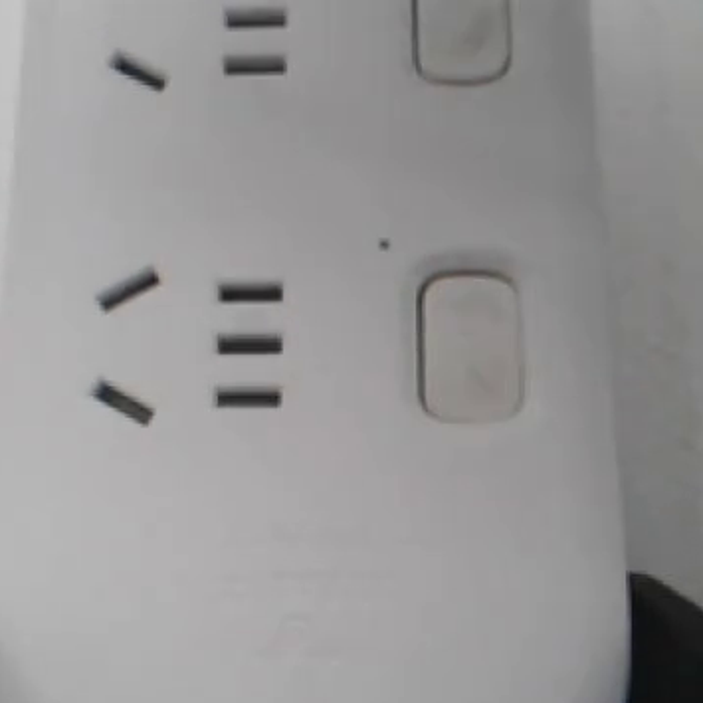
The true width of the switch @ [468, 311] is 1.1 centimetres.
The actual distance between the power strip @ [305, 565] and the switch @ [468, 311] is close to 3.4 centimetres.
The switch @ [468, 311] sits 11.1 centimetres from the camera.
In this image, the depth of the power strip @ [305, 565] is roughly 10.5 centimetres.
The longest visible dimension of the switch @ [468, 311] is 1.7 centimetres.
